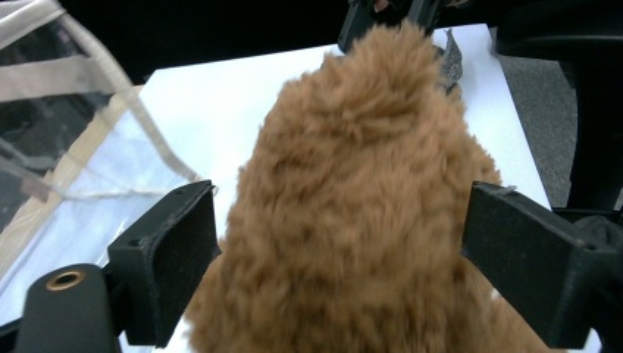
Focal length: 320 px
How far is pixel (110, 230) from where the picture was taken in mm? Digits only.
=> 327
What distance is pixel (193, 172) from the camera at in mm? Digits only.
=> 302
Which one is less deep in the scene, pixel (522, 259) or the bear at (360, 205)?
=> pixel (522, 259)
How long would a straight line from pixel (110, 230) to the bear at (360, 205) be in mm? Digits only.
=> 314
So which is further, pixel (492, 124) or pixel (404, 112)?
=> pixel (492, 124)
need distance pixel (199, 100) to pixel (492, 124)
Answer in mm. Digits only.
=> 360
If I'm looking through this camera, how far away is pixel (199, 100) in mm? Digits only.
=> 440
